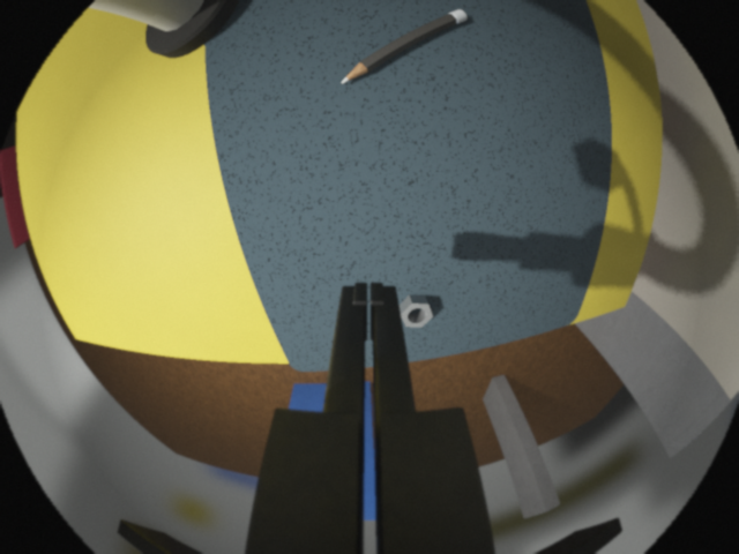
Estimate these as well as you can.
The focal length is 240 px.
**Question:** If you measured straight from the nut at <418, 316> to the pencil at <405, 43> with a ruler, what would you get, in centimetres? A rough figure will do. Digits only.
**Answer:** 22

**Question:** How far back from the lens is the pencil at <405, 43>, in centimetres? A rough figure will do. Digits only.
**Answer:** 11

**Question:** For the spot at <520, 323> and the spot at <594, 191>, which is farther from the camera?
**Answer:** spot at <520, 323>

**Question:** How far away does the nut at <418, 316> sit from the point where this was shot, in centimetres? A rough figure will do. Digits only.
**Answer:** 22

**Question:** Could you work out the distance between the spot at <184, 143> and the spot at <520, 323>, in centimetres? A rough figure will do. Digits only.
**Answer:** 38

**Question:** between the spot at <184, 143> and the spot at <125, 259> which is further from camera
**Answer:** spot at <125, 259>

